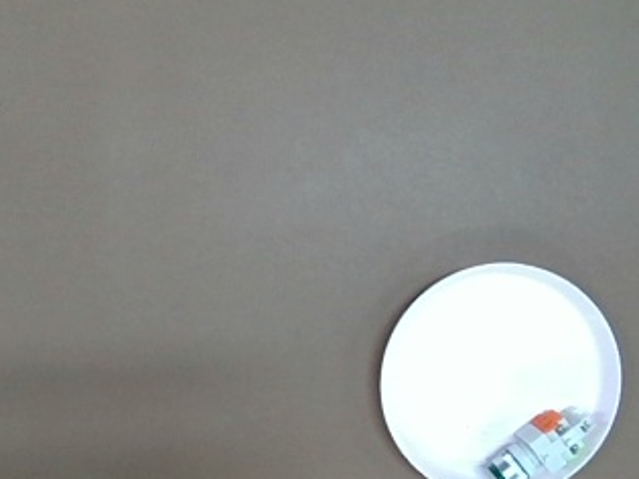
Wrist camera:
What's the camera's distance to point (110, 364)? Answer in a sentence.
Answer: Its depth is about 60.5cm.
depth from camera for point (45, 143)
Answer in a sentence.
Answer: It's roughly 60.3cm from the lens.
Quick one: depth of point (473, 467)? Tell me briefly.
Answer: Roughly 61.9cm.
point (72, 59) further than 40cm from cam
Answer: Yep
